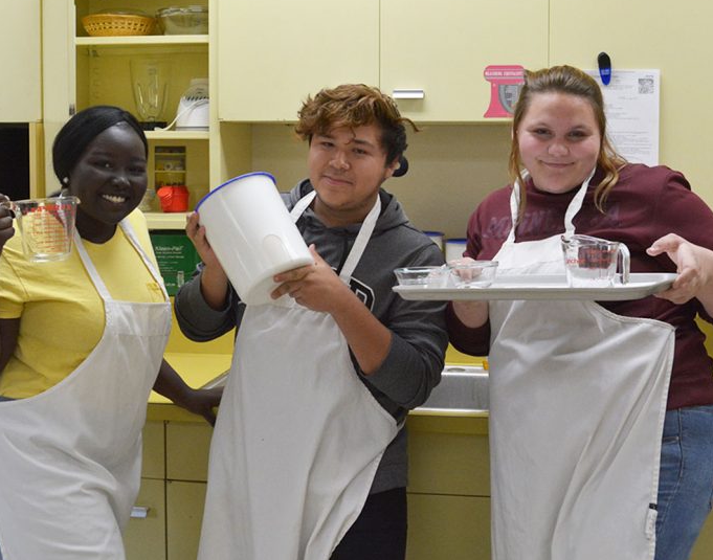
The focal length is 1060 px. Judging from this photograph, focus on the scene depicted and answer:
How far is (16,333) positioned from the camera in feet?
6.13

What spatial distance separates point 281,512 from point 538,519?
485mm

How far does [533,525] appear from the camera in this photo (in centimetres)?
196

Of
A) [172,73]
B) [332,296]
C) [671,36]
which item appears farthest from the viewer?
[172,73]

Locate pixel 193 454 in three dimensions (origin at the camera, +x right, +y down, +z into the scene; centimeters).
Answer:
(-39, 42, 251)

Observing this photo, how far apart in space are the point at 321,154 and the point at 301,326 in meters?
0.32

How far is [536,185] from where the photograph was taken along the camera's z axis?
6.44 ft

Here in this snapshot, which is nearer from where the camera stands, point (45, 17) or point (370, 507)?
point (370, 507)

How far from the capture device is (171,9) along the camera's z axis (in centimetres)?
316

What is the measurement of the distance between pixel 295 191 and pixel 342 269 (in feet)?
0.76

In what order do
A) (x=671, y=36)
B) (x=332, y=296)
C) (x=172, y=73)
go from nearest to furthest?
(x=332, y=296)
(x=671, y=36)
(x=172, y=73)

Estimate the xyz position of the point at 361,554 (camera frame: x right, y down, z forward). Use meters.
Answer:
(0.01, 0.53, 2.02)

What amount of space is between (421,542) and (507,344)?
0.69 meters

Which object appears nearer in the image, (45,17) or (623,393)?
(623,393)

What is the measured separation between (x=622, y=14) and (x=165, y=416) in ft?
5.09

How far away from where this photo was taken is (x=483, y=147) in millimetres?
3257

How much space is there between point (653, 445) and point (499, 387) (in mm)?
302

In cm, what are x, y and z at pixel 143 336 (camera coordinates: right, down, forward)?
(-40, 11, 198)

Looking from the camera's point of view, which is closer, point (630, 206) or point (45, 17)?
point (630, 206)

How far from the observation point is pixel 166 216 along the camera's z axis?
120 inches

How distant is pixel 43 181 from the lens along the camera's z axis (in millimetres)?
3097

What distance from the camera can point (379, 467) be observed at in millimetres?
2051

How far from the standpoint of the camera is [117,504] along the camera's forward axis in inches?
78.9
